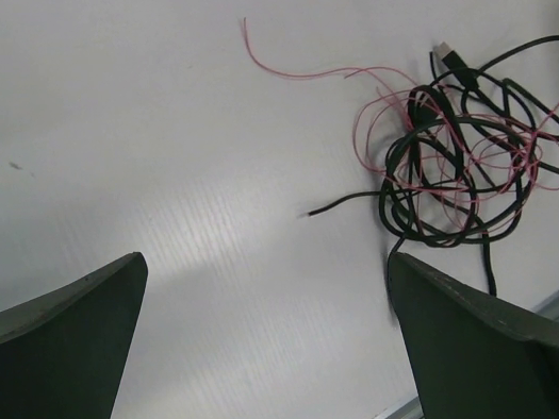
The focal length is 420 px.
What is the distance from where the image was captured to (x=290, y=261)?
1.038ft

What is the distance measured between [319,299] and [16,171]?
22.7cm

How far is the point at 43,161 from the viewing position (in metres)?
0.262

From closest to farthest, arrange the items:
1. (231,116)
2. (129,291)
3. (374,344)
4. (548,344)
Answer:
(548,344) → (129,291) → (231,116) → (374,344)

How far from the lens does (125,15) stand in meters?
0.291

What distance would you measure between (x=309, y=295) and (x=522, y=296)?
225mm

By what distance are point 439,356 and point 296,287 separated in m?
0.210

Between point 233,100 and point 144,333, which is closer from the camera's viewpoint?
point 144,333

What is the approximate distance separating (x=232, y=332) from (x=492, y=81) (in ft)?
1.131

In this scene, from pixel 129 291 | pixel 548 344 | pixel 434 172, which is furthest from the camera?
pixel 434 172

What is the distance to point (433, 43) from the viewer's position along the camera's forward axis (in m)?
0.392

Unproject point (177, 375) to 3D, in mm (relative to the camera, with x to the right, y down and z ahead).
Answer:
(-69, 113, 278)

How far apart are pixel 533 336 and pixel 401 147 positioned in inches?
11.08

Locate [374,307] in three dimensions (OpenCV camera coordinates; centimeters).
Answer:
(7.7, 8.0, 33.9)

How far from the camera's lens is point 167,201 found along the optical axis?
28.8 cm

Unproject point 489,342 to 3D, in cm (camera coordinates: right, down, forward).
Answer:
(4.2, 2.7, 8.4)

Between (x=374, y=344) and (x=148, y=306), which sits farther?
(x=374, y=344)

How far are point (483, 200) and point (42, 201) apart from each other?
14.47 inches

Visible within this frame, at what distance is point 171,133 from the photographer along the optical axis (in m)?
0.294

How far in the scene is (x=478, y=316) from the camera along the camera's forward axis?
8.9 centimetres

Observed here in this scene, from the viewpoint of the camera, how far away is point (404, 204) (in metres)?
0.357

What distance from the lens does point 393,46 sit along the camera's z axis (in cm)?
37.4

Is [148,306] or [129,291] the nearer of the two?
[129,291]
